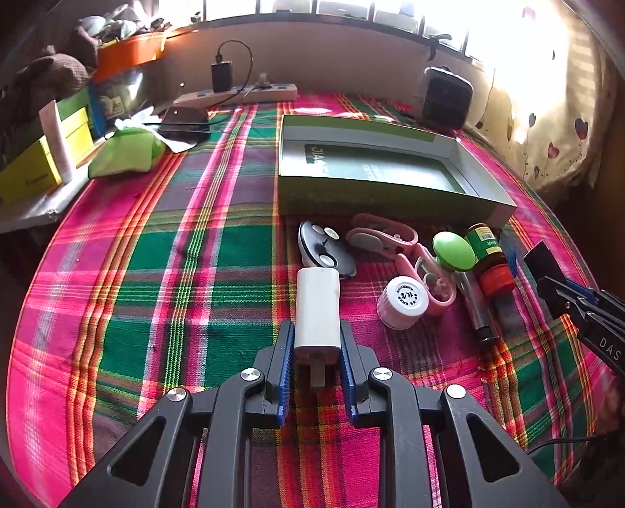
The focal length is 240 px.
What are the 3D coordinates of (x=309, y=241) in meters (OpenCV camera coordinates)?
(-0.001, -0.007, 0.140)

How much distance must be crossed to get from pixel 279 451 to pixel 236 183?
0.683 feet

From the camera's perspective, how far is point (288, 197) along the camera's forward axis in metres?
0.170

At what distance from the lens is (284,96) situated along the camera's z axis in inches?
15.96

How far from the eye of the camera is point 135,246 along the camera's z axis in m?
0.156

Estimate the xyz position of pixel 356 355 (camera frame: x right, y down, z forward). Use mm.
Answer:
(17, 38, 86)

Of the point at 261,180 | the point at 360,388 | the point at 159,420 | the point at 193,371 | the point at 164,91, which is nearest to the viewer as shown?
the point at 159,420

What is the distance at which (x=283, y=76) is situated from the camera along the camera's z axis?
492 mm

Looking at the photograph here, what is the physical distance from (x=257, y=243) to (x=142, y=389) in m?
0.122

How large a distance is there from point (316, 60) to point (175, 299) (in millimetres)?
616

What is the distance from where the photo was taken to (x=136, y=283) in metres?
0.136

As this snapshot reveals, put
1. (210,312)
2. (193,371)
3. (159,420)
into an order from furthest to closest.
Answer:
(210,312), (193,371), (159,420)

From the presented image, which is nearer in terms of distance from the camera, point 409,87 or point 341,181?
point 341,181

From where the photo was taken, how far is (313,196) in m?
0.171

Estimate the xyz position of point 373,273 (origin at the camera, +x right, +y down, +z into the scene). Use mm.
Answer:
(40, 13, 157)

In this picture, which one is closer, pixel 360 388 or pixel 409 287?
pixel 360 388

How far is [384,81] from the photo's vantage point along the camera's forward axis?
0.500 m

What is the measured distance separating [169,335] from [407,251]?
0.525ft

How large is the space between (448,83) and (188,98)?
51.1 cm

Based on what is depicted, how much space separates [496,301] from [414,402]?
146 millimetres

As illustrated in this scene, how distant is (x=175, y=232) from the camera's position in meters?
0.168

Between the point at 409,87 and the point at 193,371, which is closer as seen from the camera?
the point at 193,371

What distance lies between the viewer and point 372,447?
0.088 m
